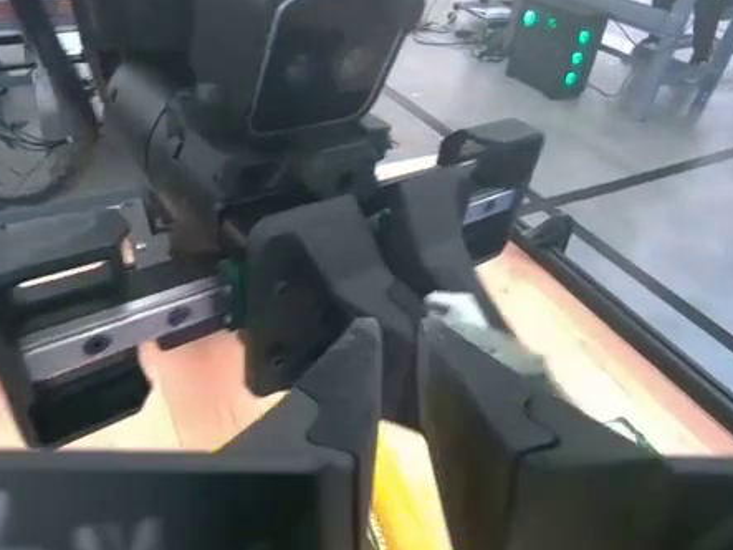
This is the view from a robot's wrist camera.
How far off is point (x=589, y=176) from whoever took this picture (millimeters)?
2692 mm
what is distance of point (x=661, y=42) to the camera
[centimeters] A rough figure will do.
307 cm
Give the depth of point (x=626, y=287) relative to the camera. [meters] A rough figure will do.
2.06 m
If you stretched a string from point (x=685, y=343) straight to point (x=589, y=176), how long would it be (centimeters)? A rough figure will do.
111 cm
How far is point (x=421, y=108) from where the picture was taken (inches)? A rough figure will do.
126 in
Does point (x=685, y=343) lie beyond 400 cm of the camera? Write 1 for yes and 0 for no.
0
